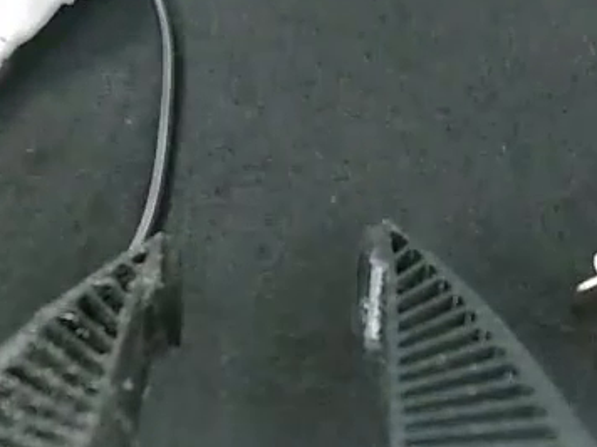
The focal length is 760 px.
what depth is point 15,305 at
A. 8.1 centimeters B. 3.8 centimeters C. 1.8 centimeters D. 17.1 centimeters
D.
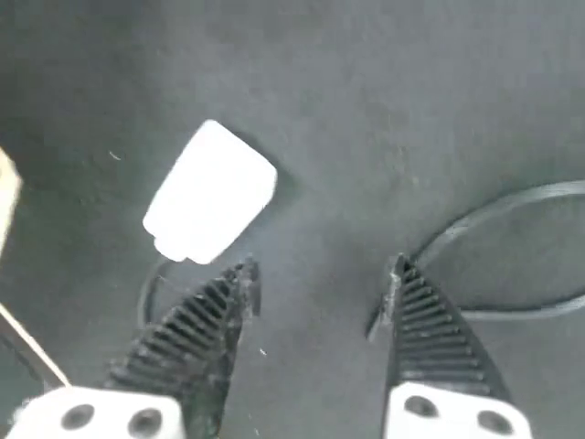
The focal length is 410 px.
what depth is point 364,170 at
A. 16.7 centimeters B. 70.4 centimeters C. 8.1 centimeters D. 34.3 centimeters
A.
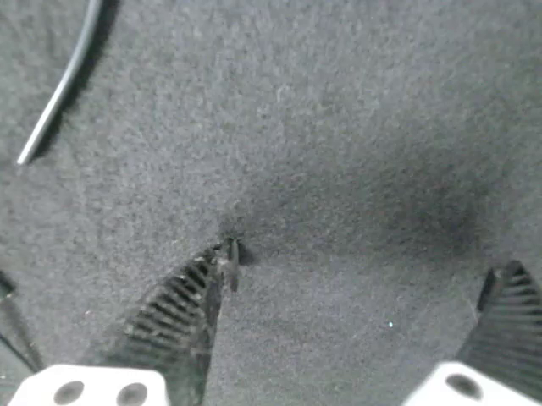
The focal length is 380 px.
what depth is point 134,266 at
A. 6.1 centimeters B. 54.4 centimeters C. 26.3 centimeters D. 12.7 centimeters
D.
